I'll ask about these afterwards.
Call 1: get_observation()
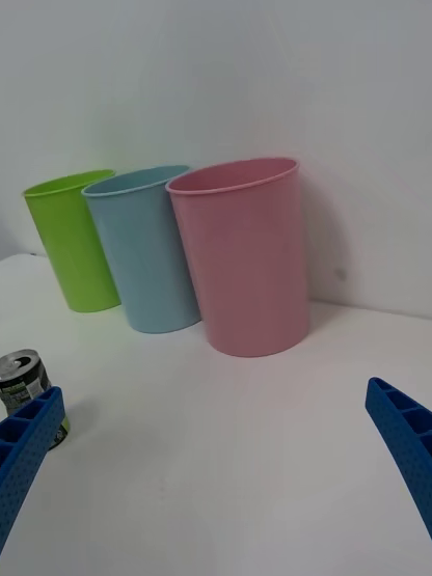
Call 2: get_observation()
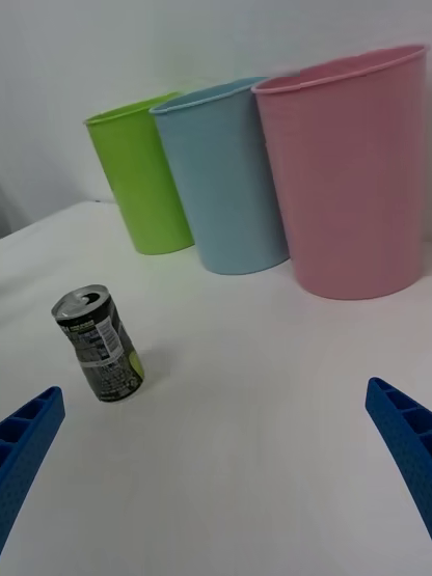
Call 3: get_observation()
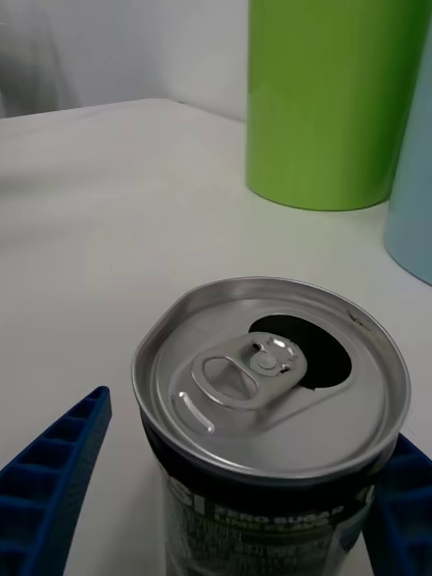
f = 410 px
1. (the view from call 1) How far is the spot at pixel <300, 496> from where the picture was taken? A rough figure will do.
Estimated at 342 mm.
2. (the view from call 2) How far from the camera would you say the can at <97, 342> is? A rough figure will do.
Somewhere near 356 mm.
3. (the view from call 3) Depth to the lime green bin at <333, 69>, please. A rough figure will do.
Roughly 303 mm from the viewpoint.
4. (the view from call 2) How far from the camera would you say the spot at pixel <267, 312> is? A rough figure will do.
It's roughly 458 mm from the lens.
